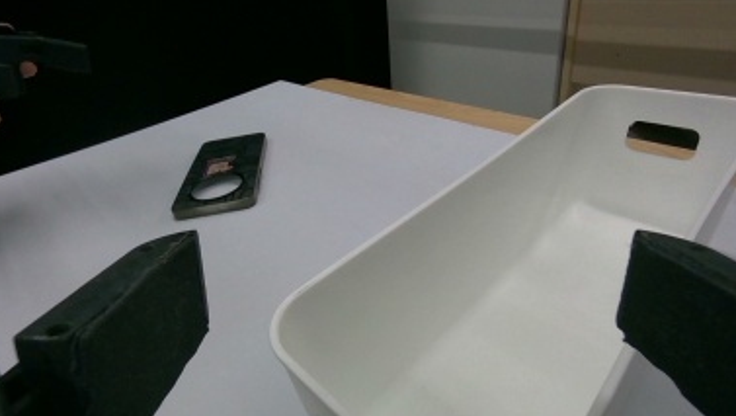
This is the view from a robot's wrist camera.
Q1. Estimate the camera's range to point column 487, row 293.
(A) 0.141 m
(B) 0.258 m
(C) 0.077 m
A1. B

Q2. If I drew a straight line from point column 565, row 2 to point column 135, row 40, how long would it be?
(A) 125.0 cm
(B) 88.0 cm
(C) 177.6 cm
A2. A

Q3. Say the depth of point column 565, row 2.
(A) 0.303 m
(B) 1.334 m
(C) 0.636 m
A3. B

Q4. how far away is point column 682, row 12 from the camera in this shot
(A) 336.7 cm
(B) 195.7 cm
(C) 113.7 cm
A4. C

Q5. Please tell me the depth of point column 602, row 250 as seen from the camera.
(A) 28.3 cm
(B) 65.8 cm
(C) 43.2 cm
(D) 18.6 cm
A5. A

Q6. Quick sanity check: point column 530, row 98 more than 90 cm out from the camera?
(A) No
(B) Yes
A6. B

